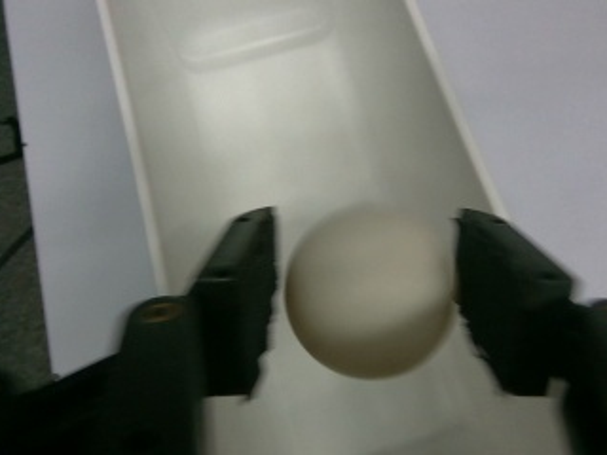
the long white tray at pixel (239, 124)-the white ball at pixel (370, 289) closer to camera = white ball
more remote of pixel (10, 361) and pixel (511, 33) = pixel (10, 361)
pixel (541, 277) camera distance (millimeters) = 71
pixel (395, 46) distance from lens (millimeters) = 226
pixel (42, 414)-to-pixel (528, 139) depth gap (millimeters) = 145
